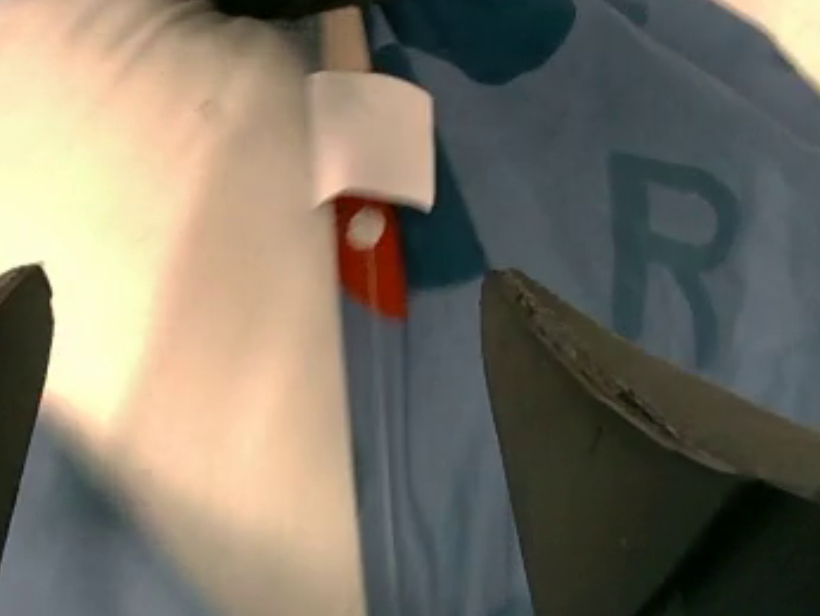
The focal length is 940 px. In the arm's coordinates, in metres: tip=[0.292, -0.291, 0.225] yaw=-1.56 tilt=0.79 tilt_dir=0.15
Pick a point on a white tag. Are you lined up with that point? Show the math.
White tag: at (375, 119)
Spot straight below the gripper: (326, 216)
Error right in the image ≈ 0.011 m
Error up in the image ≈ 0.023 m
Image right, in the arm's axes = (cos(yaw), sin(yaw)) = (cos(-1.56), sin(-1.56)) = (0.011, -1.000)
Image up, in the arm's axes = (-sin(yaw), cos(yaw)) = (1.000, 0.011)
Move = error right * image right + error up * image up = 0.011 * (0.011, -1.000) + 0.023 * (1.000, 0.011) = (0.023, -0.011) m
Goal = tip + move = (0.292, -0.291) + (0.023, -0.011) = (0.315, -0.302) m
Length of the move = sqrt(0.023^2 + (-0.011)^2) = 0.025 m
Lined up (within 0.02 m)? 0.025 >= 0.02, so no
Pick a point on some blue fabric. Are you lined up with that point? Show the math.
Blue fabric: at (638, 155)
Spot straight below the gripper: (326, 216)
Error right in the image ≈ 0.081 m
Error up in the image ≈ 0.013 m
Image right, in the arm's axes = (cos(yaw), sin(yaw)) = (cos(-1.56), sin(-1.56)) = (0.011, -1.000)
Image up, in the arm's axes = (-sin(yaw), cos(yaw)) = (1.000, 0.011)
Move = error right * image right + error up * image up = 0.081 * (0.011, -1.000) + 0.013 * (1.000, 0.011) = (0.014, -0.081) m
Goal = tip + move = (0.292, -0.291) + (0.014, -0.081) = (0.306, -0.372) m
Length of the move = sqrt(0.014^2 + (-0.081)^2) = 0.082 m
Lined up (within 0.02 m)? 0.082 >= 0.02, so no
